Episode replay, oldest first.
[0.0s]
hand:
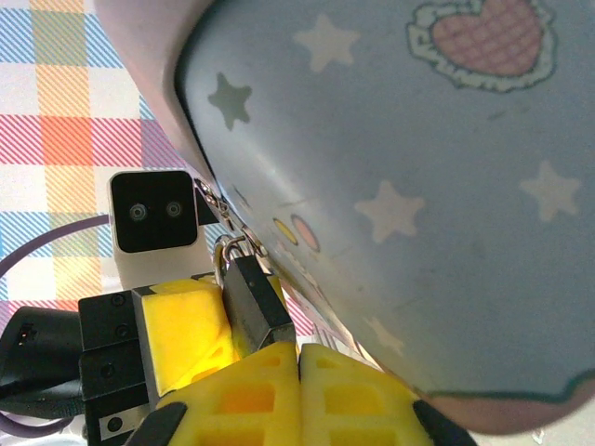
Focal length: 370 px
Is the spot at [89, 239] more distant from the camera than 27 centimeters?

yes

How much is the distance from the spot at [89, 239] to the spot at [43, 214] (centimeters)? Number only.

9.3

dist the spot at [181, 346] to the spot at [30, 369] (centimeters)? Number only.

15.2

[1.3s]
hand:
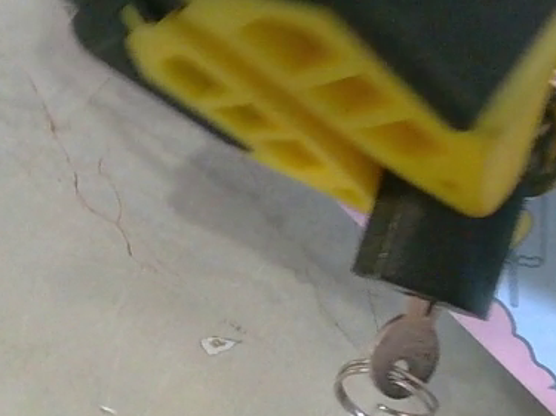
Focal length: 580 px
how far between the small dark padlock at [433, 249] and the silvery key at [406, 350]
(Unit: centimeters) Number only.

2.2

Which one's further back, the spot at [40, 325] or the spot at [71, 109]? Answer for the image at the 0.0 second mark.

spot at [71, 109]

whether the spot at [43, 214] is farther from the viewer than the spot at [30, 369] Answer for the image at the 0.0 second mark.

yes

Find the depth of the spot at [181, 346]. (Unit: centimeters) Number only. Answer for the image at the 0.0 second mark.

11.6

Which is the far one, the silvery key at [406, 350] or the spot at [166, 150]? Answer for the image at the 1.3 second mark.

spot at [166, 150]

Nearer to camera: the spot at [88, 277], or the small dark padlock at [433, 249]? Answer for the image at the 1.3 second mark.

small dark padlock at [433, 249]

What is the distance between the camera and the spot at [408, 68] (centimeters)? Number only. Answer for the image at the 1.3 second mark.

6.6

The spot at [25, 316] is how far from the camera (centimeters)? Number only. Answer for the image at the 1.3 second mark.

15.3

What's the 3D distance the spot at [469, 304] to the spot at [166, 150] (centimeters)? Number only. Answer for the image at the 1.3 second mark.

12.3

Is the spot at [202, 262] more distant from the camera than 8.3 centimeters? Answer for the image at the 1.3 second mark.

yes

